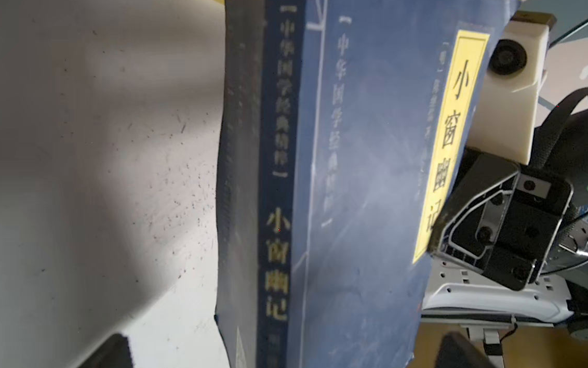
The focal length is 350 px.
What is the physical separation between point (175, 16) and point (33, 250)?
0.621 ft

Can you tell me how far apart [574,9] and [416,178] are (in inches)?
28.30

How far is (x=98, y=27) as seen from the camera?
0.635 ft

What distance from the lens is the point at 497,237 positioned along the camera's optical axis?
8.56 inches

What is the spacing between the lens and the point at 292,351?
0.301ft

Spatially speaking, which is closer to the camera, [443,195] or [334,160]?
[334,160]

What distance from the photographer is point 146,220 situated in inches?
8.87

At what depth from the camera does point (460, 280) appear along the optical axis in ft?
1.59

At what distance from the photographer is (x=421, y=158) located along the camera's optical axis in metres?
0.12

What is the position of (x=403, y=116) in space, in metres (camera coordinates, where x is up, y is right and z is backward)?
(0.019, 0.032, -0.102)

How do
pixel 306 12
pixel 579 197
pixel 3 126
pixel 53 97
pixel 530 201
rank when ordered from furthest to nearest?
pixel 579 197 → pixel 530 201 → pixel 53 97 → pixel 3 126 → pixel 306 12

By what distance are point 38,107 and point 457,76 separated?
0.18 meters

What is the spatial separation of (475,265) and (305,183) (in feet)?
0.58

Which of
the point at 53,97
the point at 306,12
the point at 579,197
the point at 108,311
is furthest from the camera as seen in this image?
the point at 579,197

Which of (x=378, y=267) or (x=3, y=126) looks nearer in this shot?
(x=378, y=267)

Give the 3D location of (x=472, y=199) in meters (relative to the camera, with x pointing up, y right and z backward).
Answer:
(-0.007, 0.091, -0.183)

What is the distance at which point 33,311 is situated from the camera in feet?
0.51

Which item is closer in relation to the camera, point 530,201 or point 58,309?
point 58,309

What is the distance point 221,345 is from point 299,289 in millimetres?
248

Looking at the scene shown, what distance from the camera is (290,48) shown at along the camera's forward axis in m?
0.06

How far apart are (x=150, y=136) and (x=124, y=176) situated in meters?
0.04

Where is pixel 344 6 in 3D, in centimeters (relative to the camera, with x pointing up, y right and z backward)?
(3.3, 1.0, -6.7)

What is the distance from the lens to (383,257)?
0.403 ft
